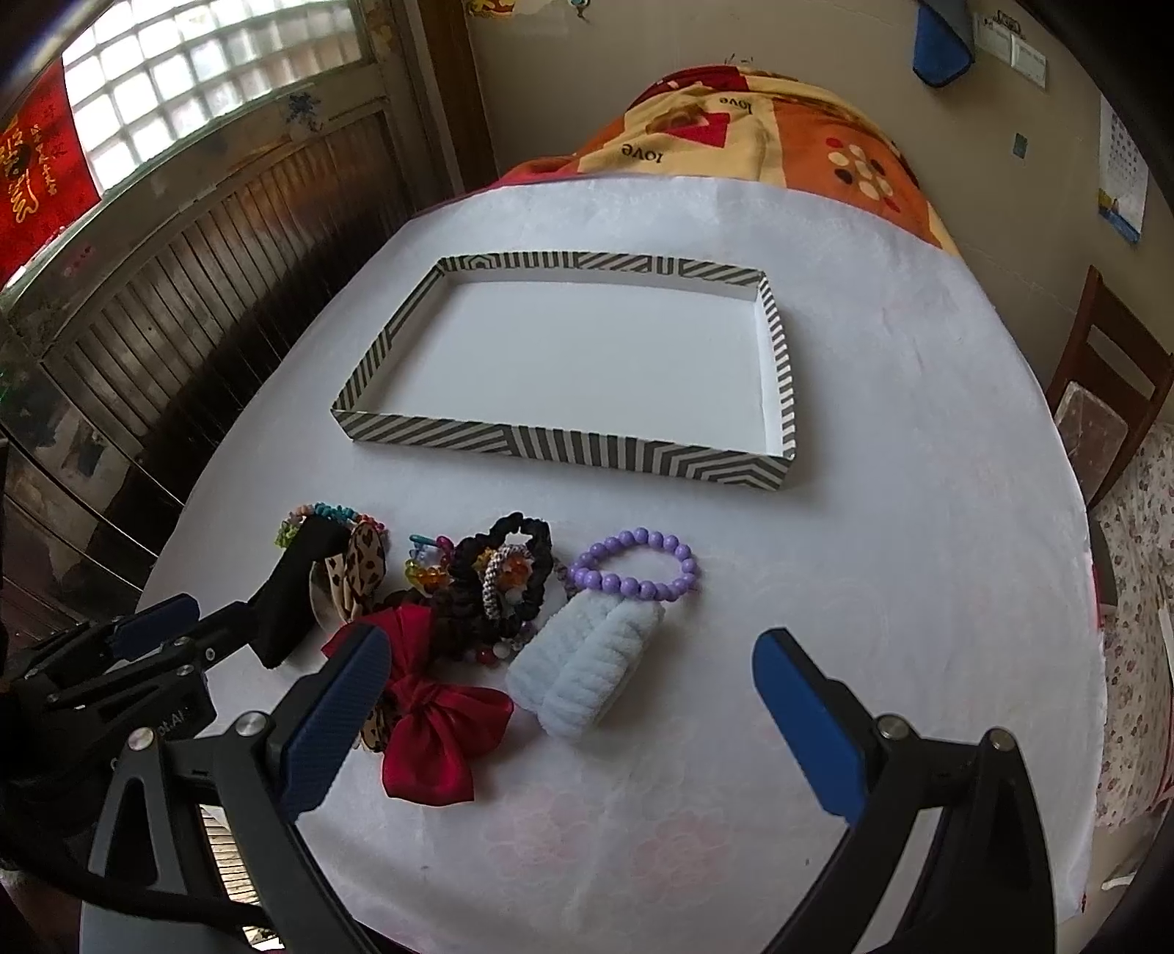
Could a parallel gripper set to 7 cm close around the black scrunchie located at column 462, row 627? True or false?
true
Let me know the length of the black scrunchie located at column 462, row 627. Use a full sentence.
Physically, the black scrunchie located at column 462, row 627 is about 8.1 cm in length.
the striped tray located at column 617, row 452 or the black scrunchie located at column 462, row 627 nearer to camera
Use a full sentence.
Comparing the striped tray located at column 617, row 452 with the black scrunchie located at column 462, row 627, the nearer to the camera is the black scrunchie.
What depth would a depth sensor at the camera report for the white cloth located at column 919, row 548? Use a full sentence.
The white cloth located at column 919, row 548 sits 23.9 cm from the camera.
How far do you reckon the white cloth located at column 919, row 548 is from the black scrunchie located at column 462, row 627? Use a full sentence.
The straight-line distance between the white cloth located at column 919, row 548 and the black scrunchie located at column 462, row 627 is 29.9 cm.
